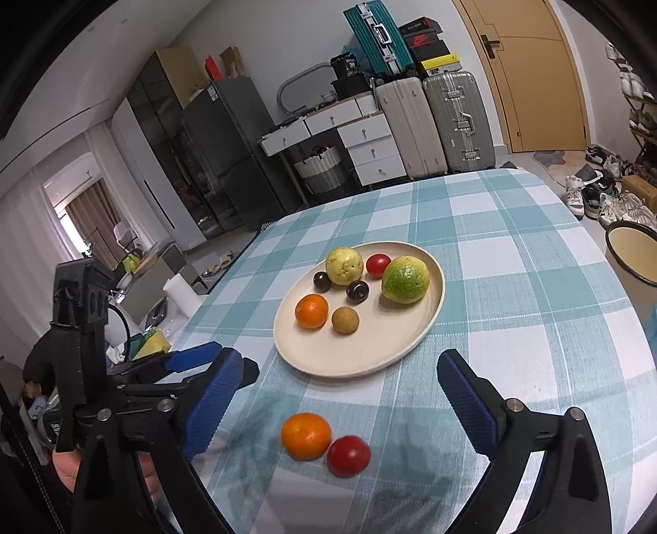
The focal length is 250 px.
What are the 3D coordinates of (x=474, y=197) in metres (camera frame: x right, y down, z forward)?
(0.236, -0.154, 0.381)

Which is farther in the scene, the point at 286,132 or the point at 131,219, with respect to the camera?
the point at 131,219

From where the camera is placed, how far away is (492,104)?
1349 millimetres

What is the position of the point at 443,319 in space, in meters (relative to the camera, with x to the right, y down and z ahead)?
(0.101, 0.034, 0.232)

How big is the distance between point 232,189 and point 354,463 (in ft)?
7.924

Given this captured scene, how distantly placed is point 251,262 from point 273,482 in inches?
18.09

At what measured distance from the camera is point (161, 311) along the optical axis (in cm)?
81.4

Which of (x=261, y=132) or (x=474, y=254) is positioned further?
(x=261, y=132)

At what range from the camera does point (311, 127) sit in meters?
1.537

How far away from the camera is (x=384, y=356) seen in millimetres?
223

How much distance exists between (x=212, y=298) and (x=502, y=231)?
54.7cm

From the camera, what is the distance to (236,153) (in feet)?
5.875

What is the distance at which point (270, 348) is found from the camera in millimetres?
301

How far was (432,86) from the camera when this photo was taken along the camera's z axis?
1.107 meters

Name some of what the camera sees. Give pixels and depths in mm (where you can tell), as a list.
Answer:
- loose tomato [348,455]: 144 mm
- cream round bin [632,255]
- plate [328,365]: 241 mm

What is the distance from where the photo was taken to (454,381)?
0.092 m

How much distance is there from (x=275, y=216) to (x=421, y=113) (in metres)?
1.504

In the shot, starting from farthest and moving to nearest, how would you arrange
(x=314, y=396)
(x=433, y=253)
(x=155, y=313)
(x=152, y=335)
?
(x=155, y=313)
(x=152, y=335)
(x=433, y=253)
(x=314, y=396)
